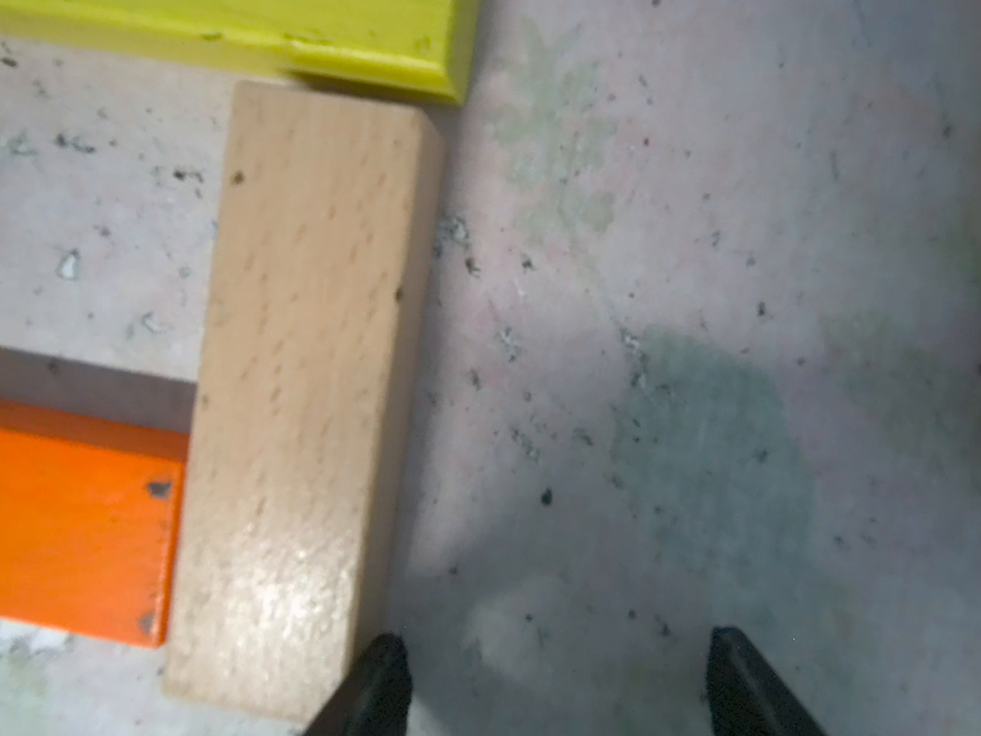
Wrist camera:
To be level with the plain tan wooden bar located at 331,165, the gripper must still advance 2.2cm.
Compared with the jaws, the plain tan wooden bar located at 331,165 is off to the left.
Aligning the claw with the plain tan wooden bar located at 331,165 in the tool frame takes 3.3cm left and 7.2cm up.
